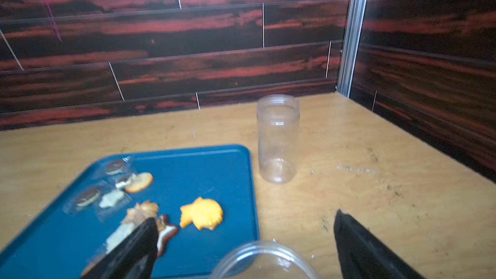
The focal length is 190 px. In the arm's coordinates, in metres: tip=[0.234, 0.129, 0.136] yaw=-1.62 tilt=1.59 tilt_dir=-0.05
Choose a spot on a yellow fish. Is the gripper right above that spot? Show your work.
Yellow fish: at (203, 213)
Where the gripper would land: below the picture
Offset right in the picture ≈ -0.062 m
Offset up in the picture ≈ 0.104 m
Picture right, in the arm's axes = (cos(yaw), sin(yaw)) = (cos(-1.62), sin(-1.62)) = (-0.049, -0.999)
Picture up, in the arm's axes = (-sin(yaw), cos(yaw)) = (0.999, -0.049)
Move = offset right × picture right + offset up × picture up = -0.062 × (-0.049, -0.999) + 0.104 × (0.999, -0.049) = (0.107, 0.057) m
Target = tip + move = (0.234, 0.129) + (0.107, 0.057) = (0.341, 0.186) m
Distance to move = √(0.107² + 0.057²) = 0.121 m
Lined up (within 0.02 m)? 0.121 ≥ 0.02, so no
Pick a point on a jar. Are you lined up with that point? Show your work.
Jar: at (278, 108)
Where the gripper would land: below the picture
Offset right in the picture ≈ 0.049 m
Offset up in the picture ≈ 0.194 m
Picture right, in the arm's axes = (cos(yaw), sin(yaw)) = (cos(-1.62), sin(-1.62)) = (-0.049, -0.999)
Picture up, in the arm's axes = (-sin(yaw), cos(yaw)) = (0.999, -0.049)
Move = offset right × picture right + offset up × picture up = 0.049 × (-0.049, -0.999) + 0.194 × (0.999, -0.049) = (0.191, -0.058) m
Target = tip + move = (0.234, 0.129) + (0.191, -0.058) = (0.425, 0.071) m
Distance to move = √(0.191² + (-0.058)²) = 0.200 m
Lined up (within 0.02 m)? 0.200 ≥ 0.02, so no
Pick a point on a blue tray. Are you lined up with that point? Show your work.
Blue tray: at (45, 258)
Where the gripper would land: below the picture
Offset right in the picture ≈ -0.247 m
Offset up in the picture ≈ 0.067 m
Picture right, in the arm's axes = (cos(yaw), sin(yaw)) = (cos(-1.62), sin(-1.62)) = (-0.049, -0.999)
Picture up, in the arm's axes = (-sin(yaw), cos(yaw)) = (0.999, -0.049)
Move = offset right × picture right + offset up × picture up = -0.247 × (-0.049, -0.999) + 0.067 × (0.999, -0.049) = (0.079, 0.243) m
Target = tip + move = (0.234, 0.129) + (0.079, 0.243) = (0.313, 0.372) m
Distance to move = √(0.079² + 0.243²) = 0.256 m
Lined up (within 0.02 m)? 0.256 ≥ 0.02, so no
